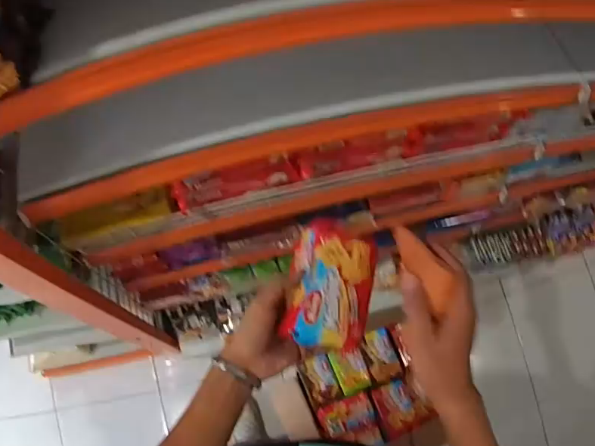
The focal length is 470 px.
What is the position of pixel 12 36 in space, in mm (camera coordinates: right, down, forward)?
(-261, -181, 349)

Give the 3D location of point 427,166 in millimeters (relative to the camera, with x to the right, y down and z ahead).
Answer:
(229, -103, 801)

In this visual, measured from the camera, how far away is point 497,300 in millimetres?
1436

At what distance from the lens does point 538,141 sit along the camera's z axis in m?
0.808

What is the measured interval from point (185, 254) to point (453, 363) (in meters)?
0.612

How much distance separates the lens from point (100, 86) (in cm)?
40.6

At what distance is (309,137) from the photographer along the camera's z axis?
63.9 centimetres

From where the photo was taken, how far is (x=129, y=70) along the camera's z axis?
405 mm

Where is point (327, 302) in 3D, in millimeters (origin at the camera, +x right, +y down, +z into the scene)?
(30, 80, 465)

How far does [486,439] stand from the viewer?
15.39 inches

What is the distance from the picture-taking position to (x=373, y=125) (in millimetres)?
651

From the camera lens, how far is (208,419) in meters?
0.454

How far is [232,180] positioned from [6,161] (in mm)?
358

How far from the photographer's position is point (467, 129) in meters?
0.724
